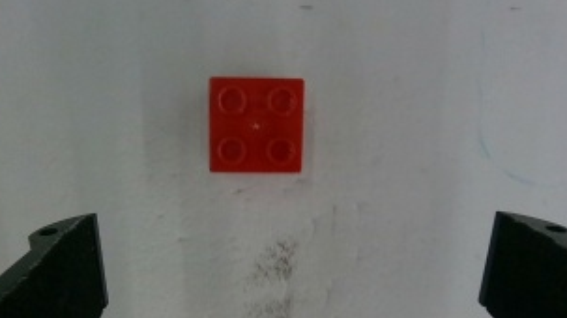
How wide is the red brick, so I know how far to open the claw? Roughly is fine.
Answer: 30 millimeters
